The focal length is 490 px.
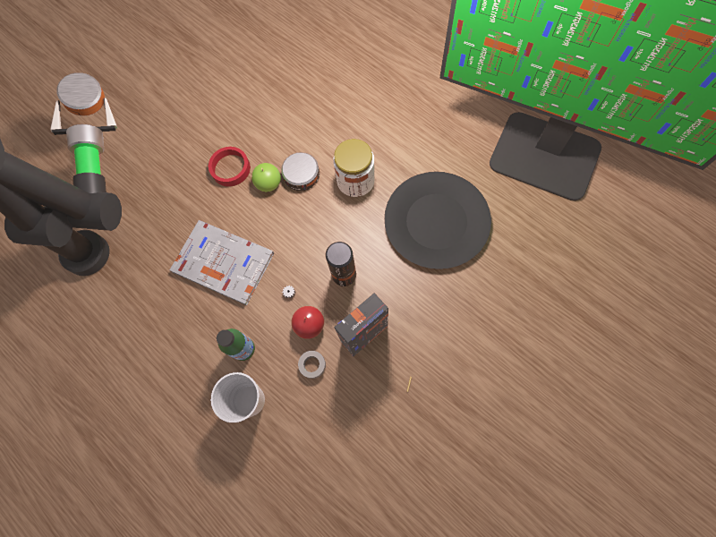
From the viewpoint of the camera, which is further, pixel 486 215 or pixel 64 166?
pixel 64 166

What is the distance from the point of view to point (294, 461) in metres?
0.948

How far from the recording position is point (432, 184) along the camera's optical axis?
1.108m

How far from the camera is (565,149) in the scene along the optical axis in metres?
1.120

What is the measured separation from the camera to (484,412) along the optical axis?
0.959m

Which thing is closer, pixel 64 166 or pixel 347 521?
pixel 347 521

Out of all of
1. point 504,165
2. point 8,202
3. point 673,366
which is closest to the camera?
point 8,202

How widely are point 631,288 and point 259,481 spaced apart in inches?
33.25

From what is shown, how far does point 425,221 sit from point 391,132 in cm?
24.5

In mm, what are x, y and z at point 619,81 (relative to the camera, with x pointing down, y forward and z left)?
(-324, 854, -454)

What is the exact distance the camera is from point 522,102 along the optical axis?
3.288ft

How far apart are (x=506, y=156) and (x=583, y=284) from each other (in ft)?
1.088

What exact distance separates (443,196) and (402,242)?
149 millimetres

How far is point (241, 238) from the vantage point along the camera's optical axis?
1.085m

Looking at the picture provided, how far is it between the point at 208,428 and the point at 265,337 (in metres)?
0.207

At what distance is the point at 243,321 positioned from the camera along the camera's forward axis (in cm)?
104.1

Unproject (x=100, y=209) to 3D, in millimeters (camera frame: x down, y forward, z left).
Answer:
(-114, 956, 500)

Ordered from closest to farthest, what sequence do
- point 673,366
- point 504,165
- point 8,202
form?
point 8,202 → point 673,366 → point 504,165

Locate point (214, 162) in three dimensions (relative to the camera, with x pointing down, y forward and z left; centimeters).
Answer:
(-24.8, 115.1, 33.6)

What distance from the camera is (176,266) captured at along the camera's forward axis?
107.2cm

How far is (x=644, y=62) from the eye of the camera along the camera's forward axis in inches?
31.46

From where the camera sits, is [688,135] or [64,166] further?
[64,166]

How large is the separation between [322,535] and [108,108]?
0.961 metres
